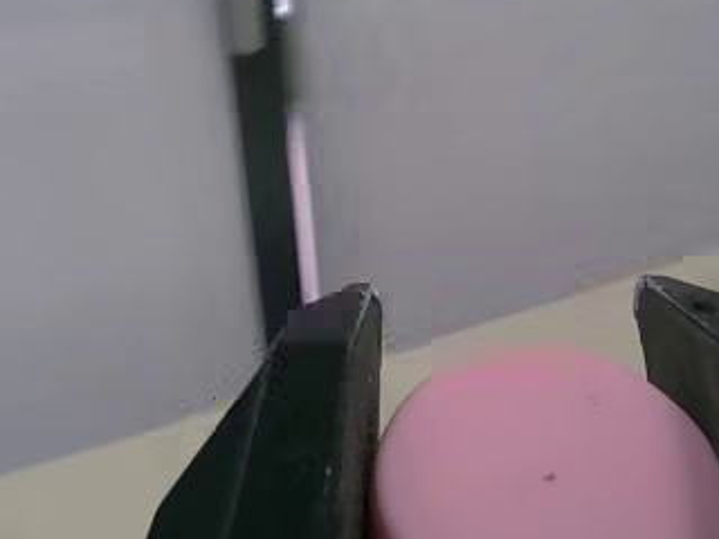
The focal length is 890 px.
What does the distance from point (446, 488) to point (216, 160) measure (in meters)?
0.662

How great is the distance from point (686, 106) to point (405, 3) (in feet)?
1.082

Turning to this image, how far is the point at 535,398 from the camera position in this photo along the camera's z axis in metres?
0.081

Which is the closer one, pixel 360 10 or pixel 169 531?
pixel 169 531

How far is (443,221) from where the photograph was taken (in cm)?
82.2

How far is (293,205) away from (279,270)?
0.061m

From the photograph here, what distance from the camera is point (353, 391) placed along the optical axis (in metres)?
0.075

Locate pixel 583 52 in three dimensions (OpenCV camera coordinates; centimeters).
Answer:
(20.6, -19.9, 78.8)

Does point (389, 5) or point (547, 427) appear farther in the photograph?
point (389, 5)

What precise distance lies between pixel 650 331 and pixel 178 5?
608mm

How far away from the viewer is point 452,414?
8.1 cm

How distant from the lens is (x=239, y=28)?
26.00 inches

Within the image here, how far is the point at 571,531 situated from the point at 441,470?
0.039ft

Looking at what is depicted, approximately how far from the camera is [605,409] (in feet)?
0.263

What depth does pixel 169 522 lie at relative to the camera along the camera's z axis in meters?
0.066

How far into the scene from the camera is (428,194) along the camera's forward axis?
31.66 inches

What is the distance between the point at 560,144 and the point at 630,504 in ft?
2.575

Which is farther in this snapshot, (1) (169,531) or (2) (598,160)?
(2) (598,160)

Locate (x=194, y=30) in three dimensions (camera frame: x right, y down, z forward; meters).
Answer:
(-0.121, -0.179, 0.660)

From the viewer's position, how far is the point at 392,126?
76.1cm

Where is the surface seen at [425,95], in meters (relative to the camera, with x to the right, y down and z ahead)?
(0.059, -0.151, 0.758)
